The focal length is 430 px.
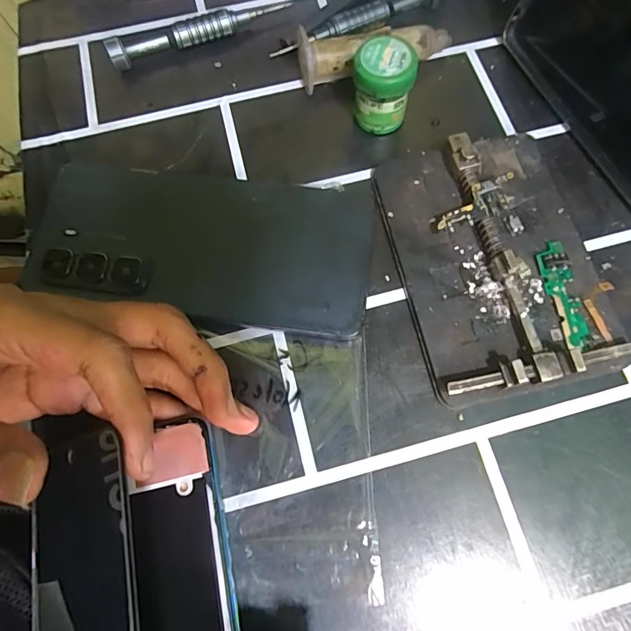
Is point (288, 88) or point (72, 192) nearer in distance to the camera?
point (72, 192)

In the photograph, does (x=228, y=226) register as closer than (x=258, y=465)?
No

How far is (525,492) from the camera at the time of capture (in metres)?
0.184

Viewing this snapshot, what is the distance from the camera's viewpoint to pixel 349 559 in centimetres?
17.8

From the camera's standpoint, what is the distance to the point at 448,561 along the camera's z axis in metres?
0.179

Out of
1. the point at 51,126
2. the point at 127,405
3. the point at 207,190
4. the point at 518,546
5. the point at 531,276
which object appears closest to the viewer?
the point at 127,405

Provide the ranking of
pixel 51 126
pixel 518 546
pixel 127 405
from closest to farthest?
pixel 127 405 → pixel 518 546 → pixel 51 126

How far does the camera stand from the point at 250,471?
0.635 ft

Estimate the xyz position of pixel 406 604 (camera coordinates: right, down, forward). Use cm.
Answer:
(3.6, 11.4, 17.6)

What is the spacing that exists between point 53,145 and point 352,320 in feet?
0.647

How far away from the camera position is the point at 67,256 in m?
0.213

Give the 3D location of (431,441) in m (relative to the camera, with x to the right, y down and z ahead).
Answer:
(0.051, 0.055, 0.192)

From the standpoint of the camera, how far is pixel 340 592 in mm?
177

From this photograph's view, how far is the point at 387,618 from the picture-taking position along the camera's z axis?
17.5 cm

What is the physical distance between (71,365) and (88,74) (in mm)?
205

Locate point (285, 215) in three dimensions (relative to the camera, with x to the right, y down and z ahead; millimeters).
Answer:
(-15, -51, 217)

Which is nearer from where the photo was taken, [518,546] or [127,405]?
[127,405]

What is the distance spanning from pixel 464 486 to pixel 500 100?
20.8 centimetres

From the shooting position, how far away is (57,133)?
0.803 ft

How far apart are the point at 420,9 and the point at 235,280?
0.205m

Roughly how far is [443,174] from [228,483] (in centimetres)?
18.2

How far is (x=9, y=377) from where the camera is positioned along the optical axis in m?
0.181

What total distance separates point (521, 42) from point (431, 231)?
150 mm
